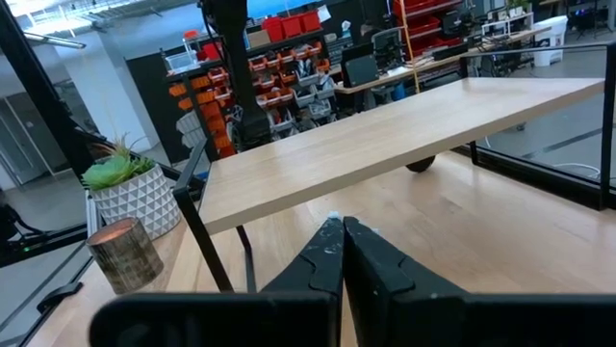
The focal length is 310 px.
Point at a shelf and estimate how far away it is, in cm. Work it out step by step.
Pixel: (404, 125)
Edge pixels: (202, 202), (543, 79)
Size in pixels = √((543 − 202)² + (202 − 79)²) = 363 px
True size ≈ 39.3 cm
Depth = focal length × true size ÷ size in pixels = 310 × 39.3 ÷ 363 = 33.6 cm
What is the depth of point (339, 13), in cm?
345.8
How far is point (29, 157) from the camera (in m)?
3.404
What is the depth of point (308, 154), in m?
0.336
